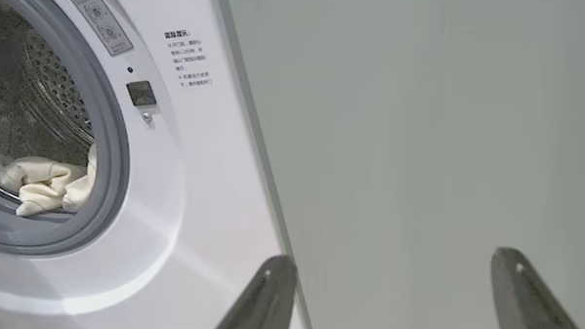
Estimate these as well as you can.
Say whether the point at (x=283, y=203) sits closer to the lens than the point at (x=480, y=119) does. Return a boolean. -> false
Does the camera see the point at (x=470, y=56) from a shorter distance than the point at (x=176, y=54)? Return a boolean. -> true
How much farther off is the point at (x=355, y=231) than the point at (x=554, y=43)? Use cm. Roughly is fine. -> about 12 centimeters
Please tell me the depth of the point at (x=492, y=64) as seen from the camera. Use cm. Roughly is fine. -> about 38 centimeters
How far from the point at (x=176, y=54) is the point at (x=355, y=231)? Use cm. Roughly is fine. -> about 23 centimeters
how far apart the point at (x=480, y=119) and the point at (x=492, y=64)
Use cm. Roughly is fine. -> about 5 centimeters
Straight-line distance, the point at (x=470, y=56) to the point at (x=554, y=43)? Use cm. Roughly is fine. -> about 7 centimeters
